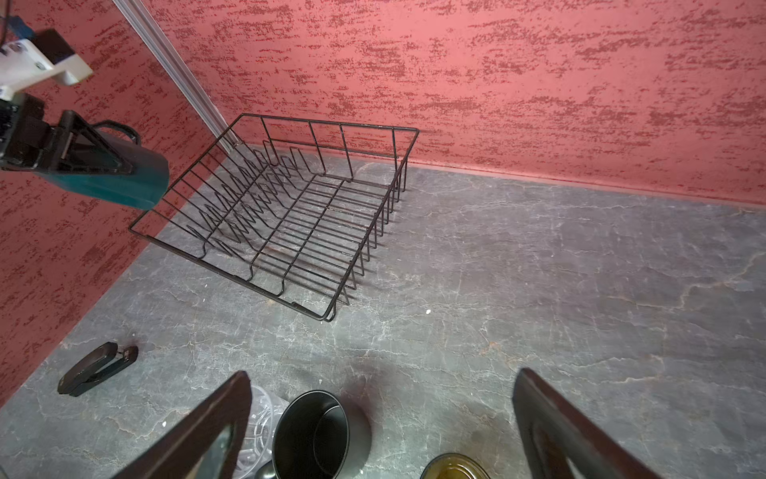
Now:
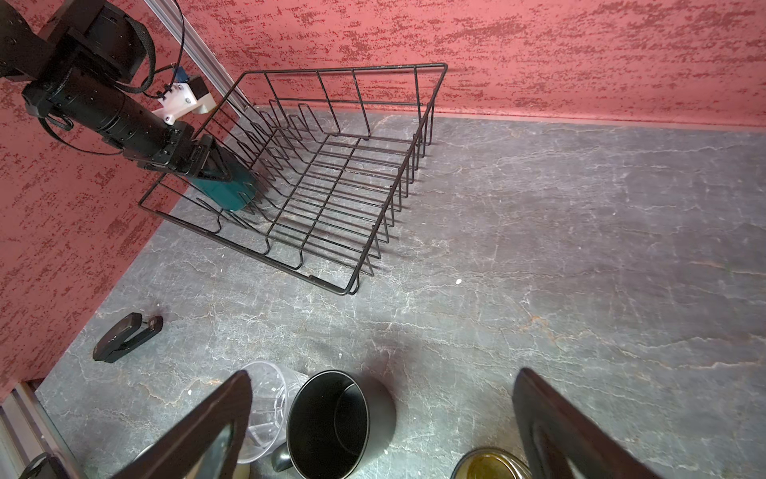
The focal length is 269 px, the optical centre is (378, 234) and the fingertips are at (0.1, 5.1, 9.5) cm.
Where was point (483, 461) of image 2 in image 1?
[448, 473]
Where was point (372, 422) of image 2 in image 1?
[351, 440]
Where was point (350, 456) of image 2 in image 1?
[327, 476]
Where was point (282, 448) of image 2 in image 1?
[265, 468]
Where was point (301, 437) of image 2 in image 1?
[285, 456]
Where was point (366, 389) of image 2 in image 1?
[347, 409]
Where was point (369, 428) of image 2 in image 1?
[348, 445]
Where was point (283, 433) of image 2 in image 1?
[265, 456]
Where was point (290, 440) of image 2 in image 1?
[275, 458]
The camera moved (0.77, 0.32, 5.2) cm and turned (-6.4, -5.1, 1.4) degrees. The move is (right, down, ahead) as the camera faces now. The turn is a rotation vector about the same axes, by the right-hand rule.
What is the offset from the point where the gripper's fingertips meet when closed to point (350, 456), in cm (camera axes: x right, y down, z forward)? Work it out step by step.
In image 1: (327, 476)
Lens distortion: small
With the camera's turn undone = (327, 476) rotated by (6.4, 5.1, -1.4) degrees = (360, 425)
Parallax in y = 425 − 456 = -31 px
Pixels from centre = 425 − 234 = 191 px
Depth = (focal length × move down − pixels from centre × move ahead) ÷ parallax = (269 × 0.32 − 191 × 5.2) ÷ (-31) = (86.08 − 993.2) ÷ (-31) = -907.12 ÷ (-31) = 29.3 cm
Right of the camera ≈ -3.1 cm
Down from the camera ≈ 22.6 cm
Offset = (right, down, depth) − fingertips = (-3.1, 22.6, 29.3) − (0.1, 5.1, 9.5) = (-3.2, 17.5, 19.8) cm
Would the fingertips close on that exact spot? no
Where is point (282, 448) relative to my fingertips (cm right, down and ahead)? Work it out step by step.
In image 1: (265, 468)
Lens distortion: small
With the camera's turn undone = (265, 468) rotated by (6.4, 5.1, -1.4) degrees = (305, 416)
Parallax in y = 416 − 448 = -32 px
Pixels from centre = 416 − 234 = 182 px
Depth = (focal length × move down − pixels from centre × move ahead) ÷ parallax = (269 × 0.32 − 182 × 5.2) ÷ (-32) = (86.08 − 946.4) ÷ (-32) = -860.32 ÷ (-32) = 26.9 cm
Right of the camera ≈ -9.6 cm
Down from the camera ≈ 20.0 cm
Offset = (right, down, depth) − fingertips = (-9.6, 20.0, 26.9) − (0.1, 5.1, 9.5) = (-9.7, 14.9, 17.4) cm
Would the fingertips close on that exact spot? no
